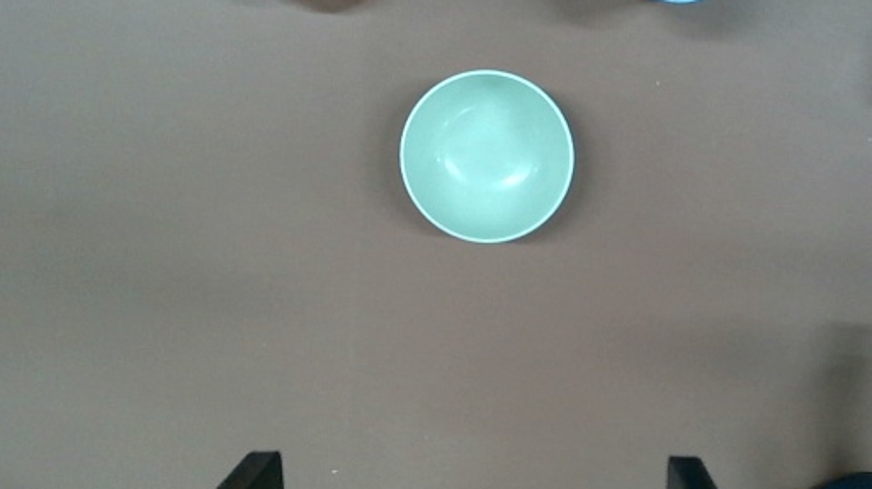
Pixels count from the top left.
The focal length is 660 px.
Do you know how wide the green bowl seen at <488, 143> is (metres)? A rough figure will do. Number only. 0.14
